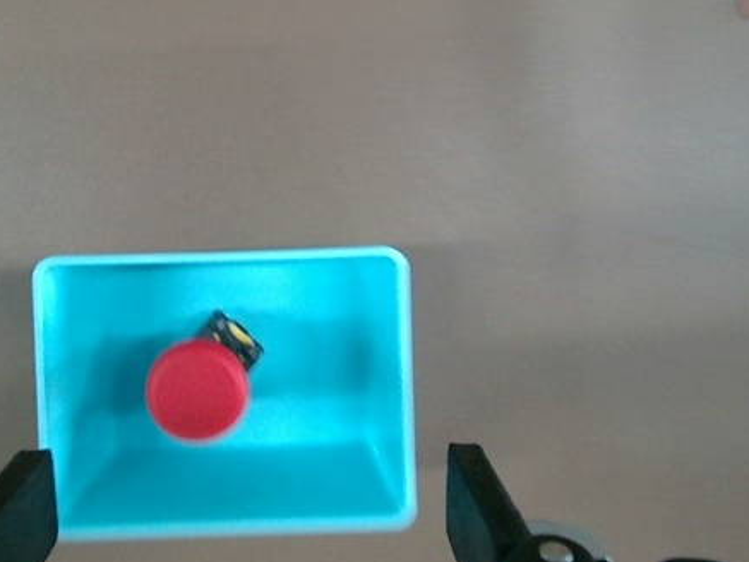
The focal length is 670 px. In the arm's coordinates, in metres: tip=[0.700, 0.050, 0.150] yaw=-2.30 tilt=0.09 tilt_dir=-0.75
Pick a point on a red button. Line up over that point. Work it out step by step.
Red button: at (197, 388)
Spot straight below the gripper: (276, 338)
Error right in the picture ≈ -0.026 m
Error up in the picture ≈ -0.002 m
Picture right, in the arm's axes = (cos(yaw), sin(yaw)) = (cos(-2.30), sin(-2.30)) = (-0.666, -0.746)
Picture up, in the arm's axes = (-sin(yaw), cos(yaw)) = (0.746, -0.666)
Move = error right · picture right + error up · picture up = -0.026 · (-0.666, -0.746) + (-0.002) · (0.746, -0.666) = (0.016, 0.021) m
New position = tip + move = (0.700, 0.050) + (0.016, 0.021) = (0.716, 0.071) m
Distance to move = √(0.016² + 0.021²) = 0.026 m
Lined up before the move (within 0.02 m)? 0.026 ≥ 0.02, so no
